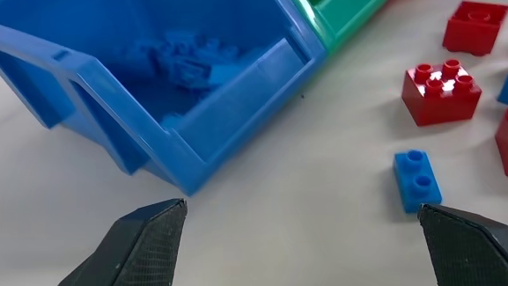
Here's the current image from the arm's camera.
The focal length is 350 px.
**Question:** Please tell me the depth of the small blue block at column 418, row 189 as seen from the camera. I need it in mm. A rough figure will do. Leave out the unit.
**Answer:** 155

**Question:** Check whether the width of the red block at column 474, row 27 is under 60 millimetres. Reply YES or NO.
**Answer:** YES

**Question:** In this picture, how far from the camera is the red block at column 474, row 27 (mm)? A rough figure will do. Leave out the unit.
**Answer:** 227

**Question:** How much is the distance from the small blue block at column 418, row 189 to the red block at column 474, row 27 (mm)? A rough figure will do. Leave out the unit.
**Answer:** 146

